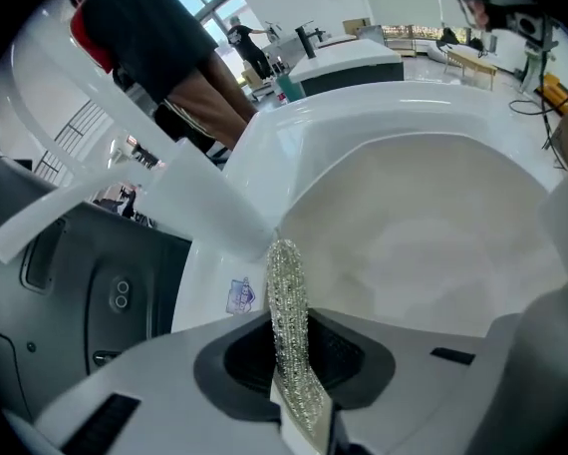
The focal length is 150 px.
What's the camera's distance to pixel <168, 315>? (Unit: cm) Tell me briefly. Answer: Maybe 24.4 cm.
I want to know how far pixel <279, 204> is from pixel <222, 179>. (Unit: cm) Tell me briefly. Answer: Best guess: 7.3 cm.
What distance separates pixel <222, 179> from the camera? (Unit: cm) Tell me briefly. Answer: The depth is 10.8 cm.
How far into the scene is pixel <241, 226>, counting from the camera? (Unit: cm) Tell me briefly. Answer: Around 11.6 cm.
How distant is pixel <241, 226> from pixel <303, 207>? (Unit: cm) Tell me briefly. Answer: 6.8 cm or so.
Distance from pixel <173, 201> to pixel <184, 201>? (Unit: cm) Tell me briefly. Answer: Just about 0.6 cm.
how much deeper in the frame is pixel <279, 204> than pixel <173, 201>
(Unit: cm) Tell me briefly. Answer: Estimated 9.3 cm.
